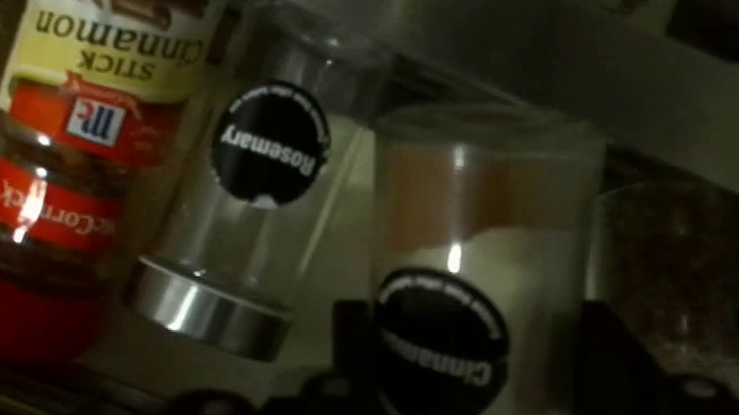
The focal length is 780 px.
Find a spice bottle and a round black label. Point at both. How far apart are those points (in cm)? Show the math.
Spice bottle: pixel (101, 81), depth ≈ 18.1 cm
Round black label: pixel (272, 136), depth ≈ 18.8 cm
Difference in the image plane ≈ 4.1 cm
Depth difference = 18.8 − 18.1 = 0.7 cm
Distance = √(difference in the image plane² + depth difference²) = √(4.1² + 0.7²) = 4.2 cm
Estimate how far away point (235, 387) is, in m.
0.24
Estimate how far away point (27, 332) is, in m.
0.20
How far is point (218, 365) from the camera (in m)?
0.24
